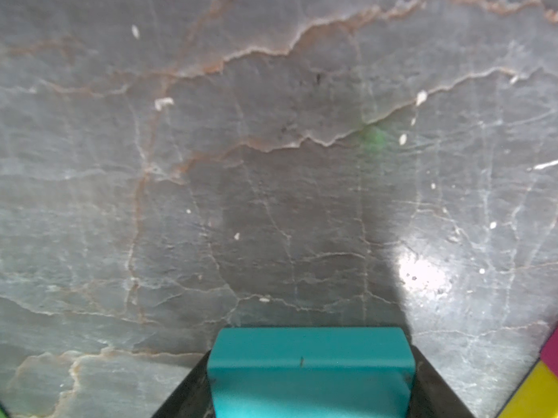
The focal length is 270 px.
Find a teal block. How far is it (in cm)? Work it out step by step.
Position in the image: (289, 378)
Endpoints: (209, 380), (413, 379)
Size in the image = √((413 − 209)² + (380 − 379)²) = 204 px
True size ≈ 6.0 cm
Depth = focal length × true size ÷ size in the image = 270 × 6.0 ÷ 204 = 7.9 cm
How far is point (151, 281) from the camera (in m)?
0.083
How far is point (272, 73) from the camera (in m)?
0.063
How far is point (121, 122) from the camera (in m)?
0.067
